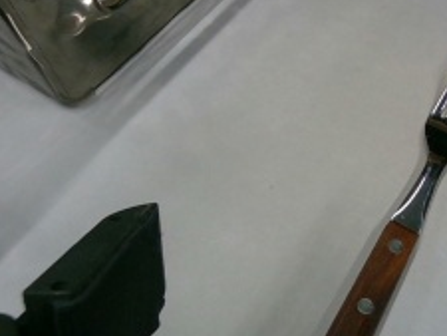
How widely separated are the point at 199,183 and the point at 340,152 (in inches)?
2.55

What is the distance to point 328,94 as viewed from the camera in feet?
0.69

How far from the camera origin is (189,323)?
161 mm

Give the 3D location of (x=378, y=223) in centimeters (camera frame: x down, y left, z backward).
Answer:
(2.3, -6.5, -17.2)

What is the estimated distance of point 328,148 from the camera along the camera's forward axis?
0.19m

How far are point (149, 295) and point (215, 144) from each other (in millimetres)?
118

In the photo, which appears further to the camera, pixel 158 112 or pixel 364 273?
pixel 158 112

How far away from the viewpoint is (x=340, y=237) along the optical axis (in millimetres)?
171

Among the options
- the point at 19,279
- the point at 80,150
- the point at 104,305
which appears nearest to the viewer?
the point at 104,305

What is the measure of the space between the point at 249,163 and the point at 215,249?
4.2 cm

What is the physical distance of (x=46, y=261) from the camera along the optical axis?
18.0 centimetres

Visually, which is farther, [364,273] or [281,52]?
[281,52]

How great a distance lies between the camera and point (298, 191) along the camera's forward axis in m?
0.18

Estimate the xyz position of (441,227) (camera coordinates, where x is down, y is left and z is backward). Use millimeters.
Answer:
(25, -91, -167)

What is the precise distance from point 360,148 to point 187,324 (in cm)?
10.6

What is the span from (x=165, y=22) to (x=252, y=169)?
0.10 meters

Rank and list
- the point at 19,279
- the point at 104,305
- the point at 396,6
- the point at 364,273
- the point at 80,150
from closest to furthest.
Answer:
the point at 104,305 < the point at 364,273 < the point at 19,279 < the point at 80,150 < the point at 396,6

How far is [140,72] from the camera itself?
0.23 m

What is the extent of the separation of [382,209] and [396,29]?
111 millimetres

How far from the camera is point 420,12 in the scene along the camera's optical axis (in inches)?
9.20

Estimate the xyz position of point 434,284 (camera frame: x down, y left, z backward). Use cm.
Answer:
(4.6, -8.2, -15.6)

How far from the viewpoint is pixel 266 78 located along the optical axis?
21.9cm
